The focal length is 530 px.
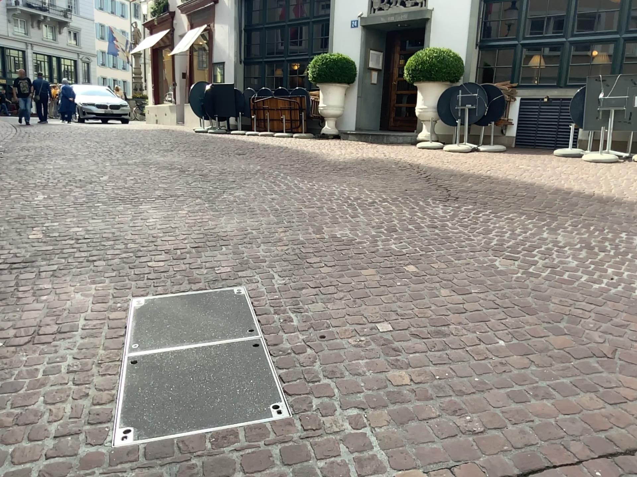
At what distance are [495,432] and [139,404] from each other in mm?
1375

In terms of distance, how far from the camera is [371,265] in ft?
11.7

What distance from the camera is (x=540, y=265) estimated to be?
140 inches

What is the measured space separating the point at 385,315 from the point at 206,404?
114 cm

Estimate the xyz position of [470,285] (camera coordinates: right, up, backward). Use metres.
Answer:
(0.97, -0.29, -3.25)

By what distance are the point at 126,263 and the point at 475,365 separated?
7.74 feet

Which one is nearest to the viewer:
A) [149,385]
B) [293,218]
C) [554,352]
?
[149,385]

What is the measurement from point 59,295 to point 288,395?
167 cm

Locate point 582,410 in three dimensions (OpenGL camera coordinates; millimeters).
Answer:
(1057, -673, -2076)

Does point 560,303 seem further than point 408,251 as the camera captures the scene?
No

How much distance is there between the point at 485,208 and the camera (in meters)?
4.98

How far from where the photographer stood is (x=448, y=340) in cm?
260

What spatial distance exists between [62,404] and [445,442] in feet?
4.87

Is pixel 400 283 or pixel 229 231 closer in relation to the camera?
pixel 400 283

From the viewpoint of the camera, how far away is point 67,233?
4199mm

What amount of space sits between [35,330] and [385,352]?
69.1 inches

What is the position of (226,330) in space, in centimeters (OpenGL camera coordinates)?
(-44, -47, -270)

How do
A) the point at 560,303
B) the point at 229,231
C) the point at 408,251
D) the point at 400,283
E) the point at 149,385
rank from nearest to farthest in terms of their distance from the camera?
the point at 149,385
the point at 560,303
the point at 400,283
the point at 408,251
the point at 229,231

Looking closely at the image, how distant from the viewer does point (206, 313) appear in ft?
9.47

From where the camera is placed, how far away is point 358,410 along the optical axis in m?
2.07

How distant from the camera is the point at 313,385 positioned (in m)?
2.23

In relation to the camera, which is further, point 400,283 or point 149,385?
point 400,283

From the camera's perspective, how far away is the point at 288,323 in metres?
2.77
